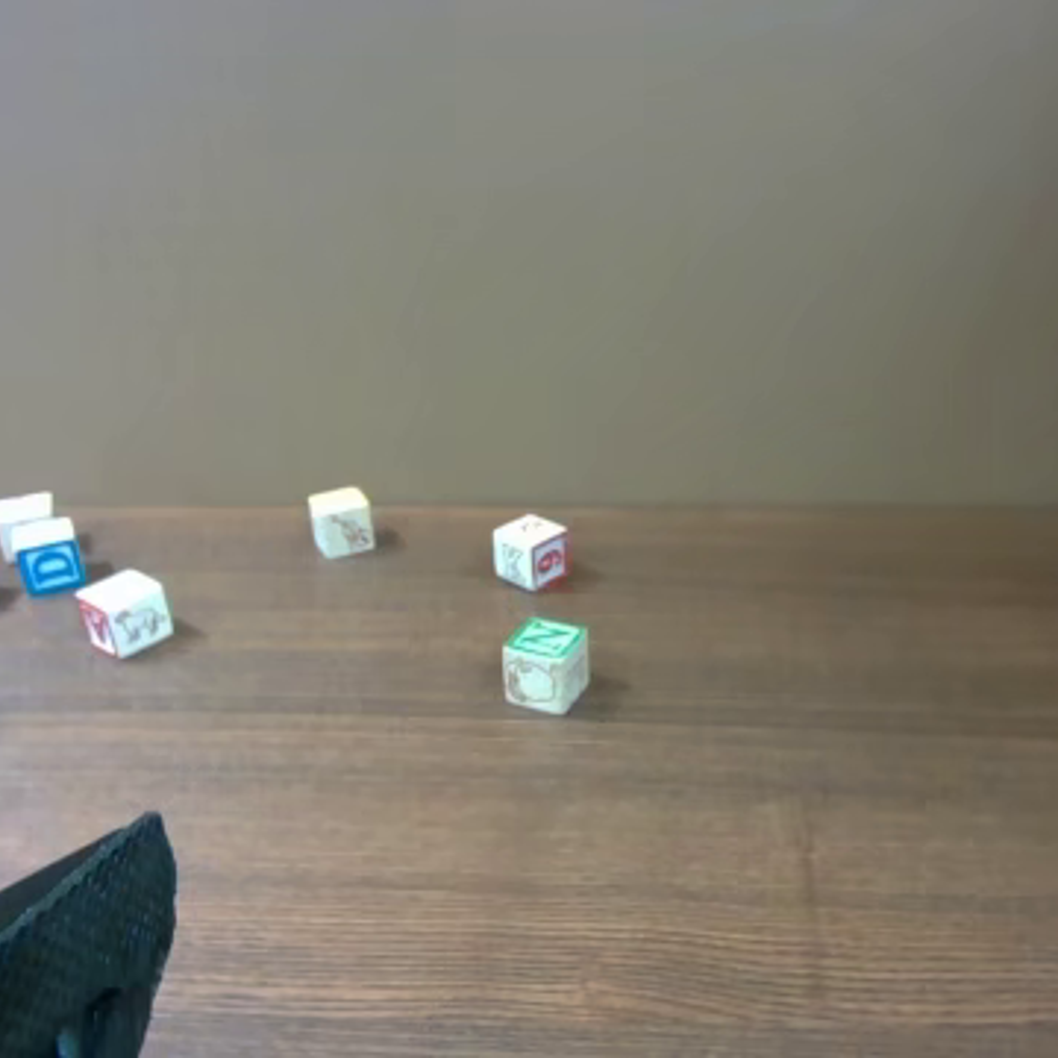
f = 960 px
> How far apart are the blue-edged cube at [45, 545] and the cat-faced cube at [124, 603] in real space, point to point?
10 centimetres
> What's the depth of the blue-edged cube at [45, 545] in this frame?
52 centimetres
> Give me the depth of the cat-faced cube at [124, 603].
46 centimetres
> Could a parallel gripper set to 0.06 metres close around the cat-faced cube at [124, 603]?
yes
